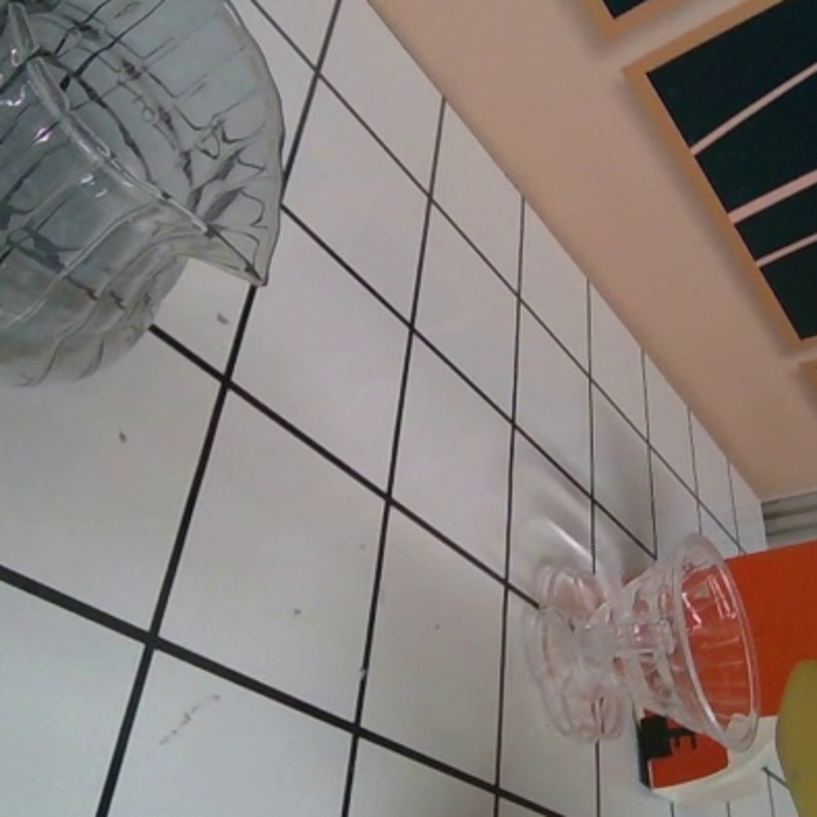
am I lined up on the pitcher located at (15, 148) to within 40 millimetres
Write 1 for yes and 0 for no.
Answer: 0
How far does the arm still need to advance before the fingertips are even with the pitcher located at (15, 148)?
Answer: 11 centimetres
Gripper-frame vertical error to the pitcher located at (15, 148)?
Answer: 4 centimetres up
